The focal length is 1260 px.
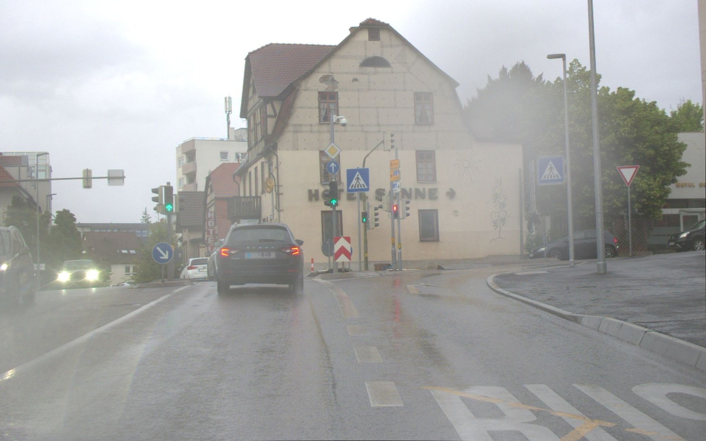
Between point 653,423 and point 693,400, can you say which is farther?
point 693,400

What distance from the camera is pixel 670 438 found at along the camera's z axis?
8.34 metres

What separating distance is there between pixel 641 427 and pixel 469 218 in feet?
185

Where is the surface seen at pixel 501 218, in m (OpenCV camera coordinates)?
(7.80, 0.10, 65.36)

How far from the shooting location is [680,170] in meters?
67.8

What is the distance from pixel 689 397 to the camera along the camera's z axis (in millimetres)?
10100

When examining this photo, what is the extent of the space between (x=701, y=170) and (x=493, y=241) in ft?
55.4

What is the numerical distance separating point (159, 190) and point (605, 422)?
88.8ft

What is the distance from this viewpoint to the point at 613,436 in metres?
8.46

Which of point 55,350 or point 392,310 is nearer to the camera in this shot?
point 55,350

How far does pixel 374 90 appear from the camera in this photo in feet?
211

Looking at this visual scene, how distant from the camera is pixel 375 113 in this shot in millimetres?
64378

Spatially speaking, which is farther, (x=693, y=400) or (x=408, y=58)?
(x=408, y=58)

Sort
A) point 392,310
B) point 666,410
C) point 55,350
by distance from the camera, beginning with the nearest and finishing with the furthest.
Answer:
point 666,410, point 55,350, point 392,310

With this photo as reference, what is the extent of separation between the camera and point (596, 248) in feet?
117

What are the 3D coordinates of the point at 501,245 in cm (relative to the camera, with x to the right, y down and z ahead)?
(777, 151, 6519)

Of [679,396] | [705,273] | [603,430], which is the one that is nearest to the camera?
[603,430]

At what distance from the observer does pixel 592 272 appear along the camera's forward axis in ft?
102

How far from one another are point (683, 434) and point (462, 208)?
5659 centimetres

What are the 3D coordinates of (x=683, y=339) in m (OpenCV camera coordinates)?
(3.49, 1.28, 13.23)

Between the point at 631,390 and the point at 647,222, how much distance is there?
57.9 metres

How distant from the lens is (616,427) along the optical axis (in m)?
8.82

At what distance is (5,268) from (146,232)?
11.5m
